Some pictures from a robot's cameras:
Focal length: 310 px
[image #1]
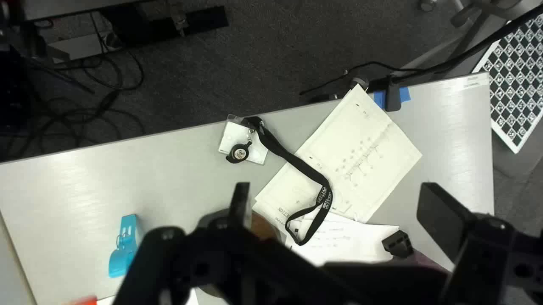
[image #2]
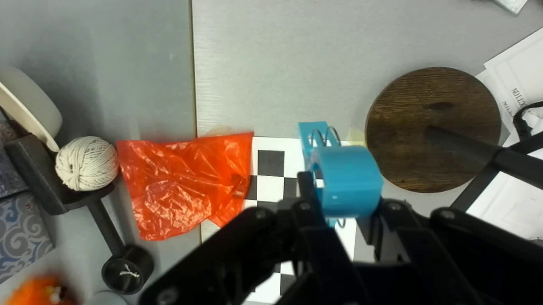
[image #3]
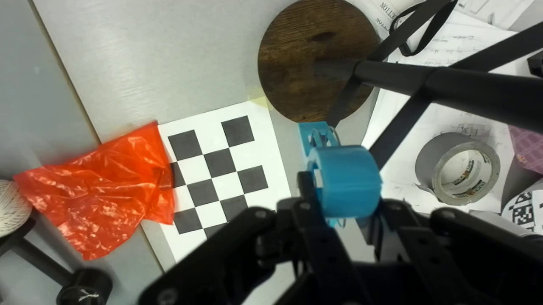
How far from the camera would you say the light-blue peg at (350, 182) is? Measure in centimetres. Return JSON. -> {"result_cm": 13.3}
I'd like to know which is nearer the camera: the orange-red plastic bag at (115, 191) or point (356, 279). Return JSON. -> {"result": "point (356, 279)"}
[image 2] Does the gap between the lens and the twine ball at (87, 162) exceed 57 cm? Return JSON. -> {"result": false}
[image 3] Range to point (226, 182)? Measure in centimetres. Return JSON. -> {"result_cm": 48.0}
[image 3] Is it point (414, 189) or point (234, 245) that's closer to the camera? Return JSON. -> {"result": "point (234, 245)"}
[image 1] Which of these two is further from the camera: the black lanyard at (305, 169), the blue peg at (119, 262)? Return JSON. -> {"result": "black lanyard"}
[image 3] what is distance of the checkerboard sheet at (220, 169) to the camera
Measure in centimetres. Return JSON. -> {"result_cm": 47.3}
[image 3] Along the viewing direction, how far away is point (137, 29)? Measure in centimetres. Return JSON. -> {"result_cm": 40.3}
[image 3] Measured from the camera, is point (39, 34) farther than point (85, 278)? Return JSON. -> {"result": false}
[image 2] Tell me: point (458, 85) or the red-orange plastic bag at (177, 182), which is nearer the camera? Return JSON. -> {"result": "point (458, 85)"}
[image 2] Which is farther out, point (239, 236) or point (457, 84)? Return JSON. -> {"result": "point (457, 84)"}
